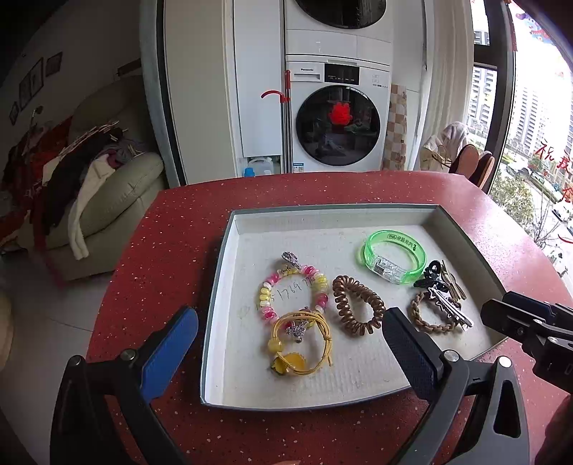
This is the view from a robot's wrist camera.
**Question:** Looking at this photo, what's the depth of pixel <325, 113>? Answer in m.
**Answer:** I'd estimate 1.037 m.

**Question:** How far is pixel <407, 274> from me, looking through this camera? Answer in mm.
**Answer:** Roughly 198 mm.

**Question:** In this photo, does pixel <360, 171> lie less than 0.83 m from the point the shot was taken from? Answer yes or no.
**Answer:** No

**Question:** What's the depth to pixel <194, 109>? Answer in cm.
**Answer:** 74.1 cm or so.

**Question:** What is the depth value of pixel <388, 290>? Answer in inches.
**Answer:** I'd say 8.0 in.

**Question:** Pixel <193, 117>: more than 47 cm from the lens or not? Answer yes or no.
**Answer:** Yes

